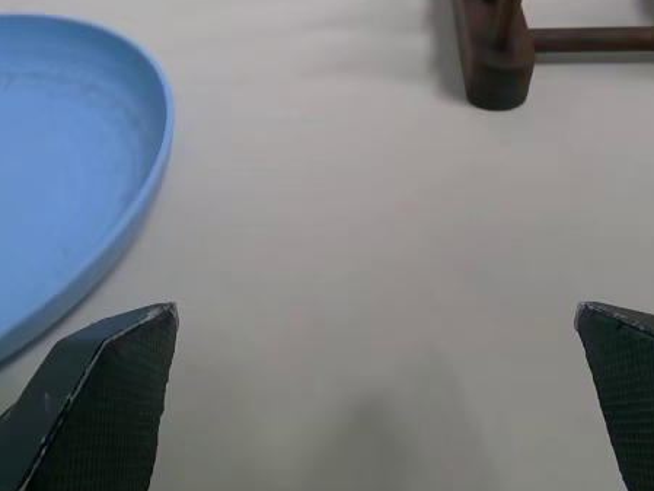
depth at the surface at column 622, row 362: 9 cm
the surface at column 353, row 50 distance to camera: 25 cm
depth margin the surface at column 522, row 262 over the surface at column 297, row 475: 4 cm
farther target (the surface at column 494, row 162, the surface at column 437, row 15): the surface at column 437, row 15
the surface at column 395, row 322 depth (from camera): 15 cm
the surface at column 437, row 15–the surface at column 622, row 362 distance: 22 cm
